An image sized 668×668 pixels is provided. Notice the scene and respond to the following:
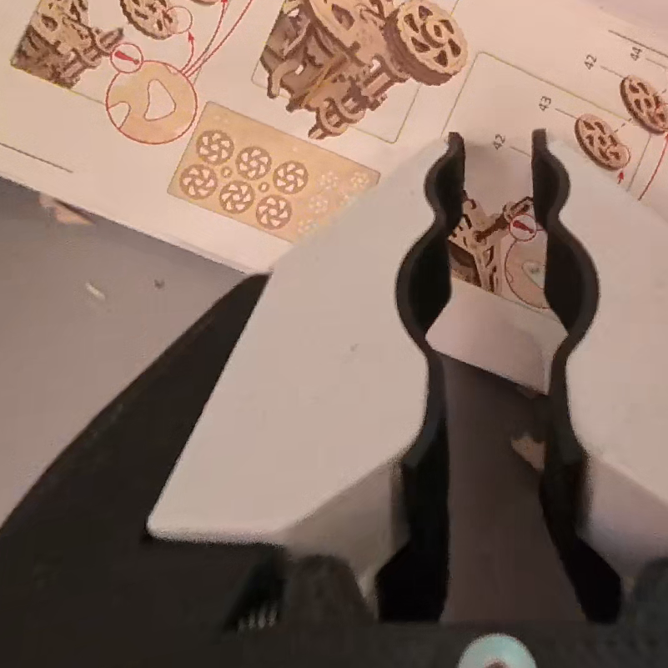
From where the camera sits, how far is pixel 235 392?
0.08 meters

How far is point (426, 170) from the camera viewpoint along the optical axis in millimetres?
114

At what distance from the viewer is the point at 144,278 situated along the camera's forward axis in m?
0.16

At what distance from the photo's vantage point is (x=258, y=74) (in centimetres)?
15.2

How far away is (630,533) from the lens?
6.7 centimetres

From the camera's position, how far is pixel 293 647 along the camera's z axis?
0.06 metres

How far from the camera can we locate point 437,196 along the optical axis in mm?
111
